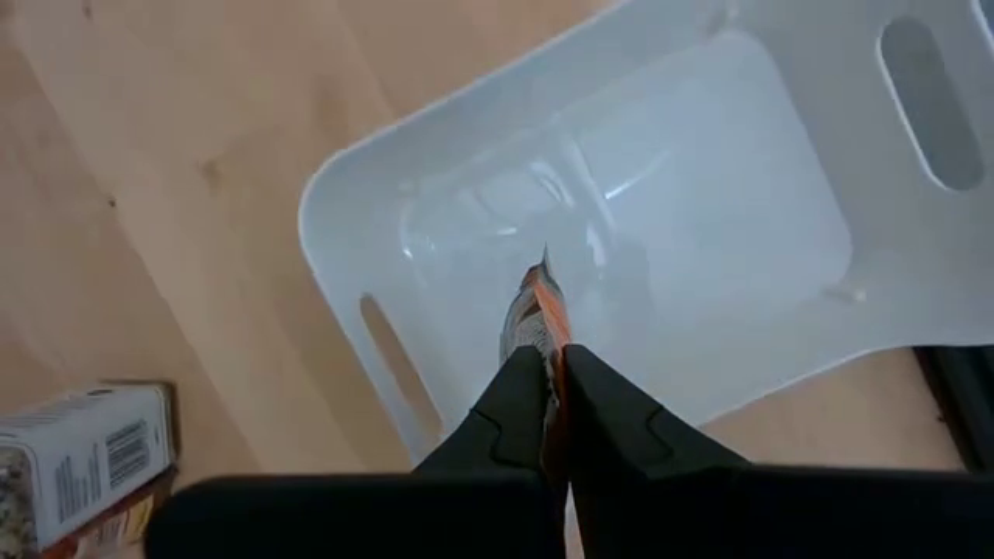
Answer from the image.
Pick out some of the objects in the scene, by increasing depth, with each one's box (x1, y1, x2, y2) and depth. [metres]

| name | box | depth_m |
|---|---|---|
| white box with barcode | [0, 384, 176, 550] | 0.194 |
| white plastic tray | [300, 0, 994, 458] | 0.213 |

